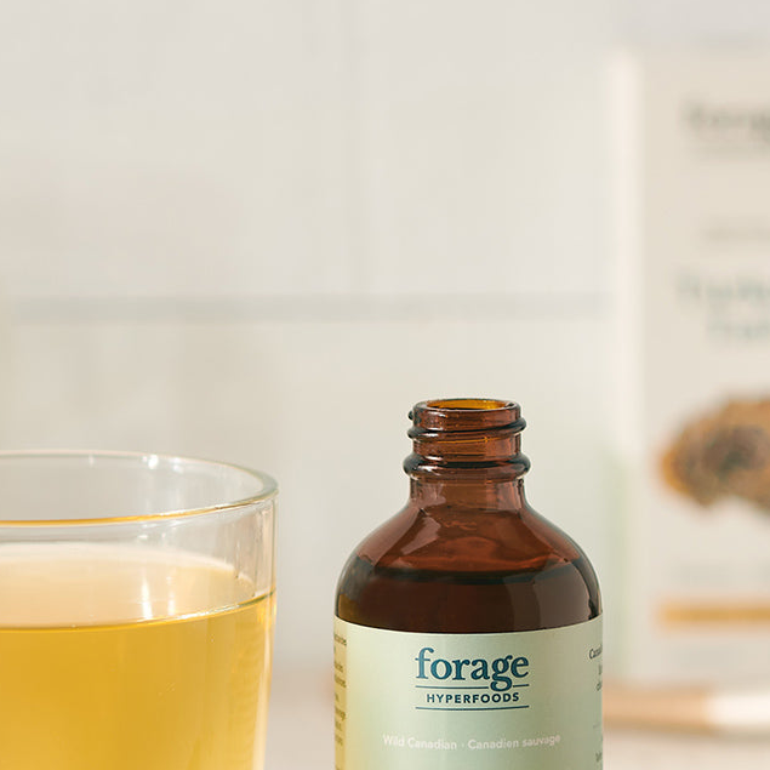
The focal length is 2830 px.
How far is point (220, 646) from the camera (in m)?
0.51
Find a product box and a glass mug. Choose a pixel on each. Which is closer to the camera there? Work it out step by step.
Product box: at (734, 368), depth ≈ 76.9 cm
Glass mug: at (16, 731), depth ≈ 49.4 cm
Comparison: 49.4 < 76.9
Answer: glass mug
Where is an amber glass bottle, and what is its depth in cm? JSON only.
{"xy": [467, 739], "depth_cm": 48.9}
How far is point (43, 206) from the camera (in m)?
0.78
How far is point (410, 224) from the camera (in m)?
0.79
